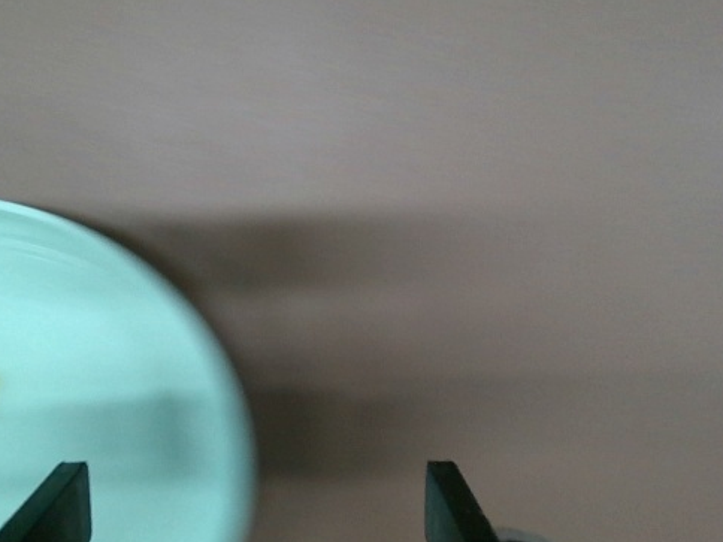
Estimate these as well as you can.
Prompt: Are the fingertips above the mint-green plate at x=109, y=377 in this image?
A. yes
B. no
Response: B

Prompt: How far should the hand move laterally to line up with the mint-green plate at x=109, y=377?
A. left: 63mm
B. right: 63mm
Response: A

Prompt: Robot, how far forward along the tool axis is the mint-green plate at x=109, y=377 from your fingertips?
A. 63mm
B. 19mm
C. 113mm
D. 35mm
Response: A

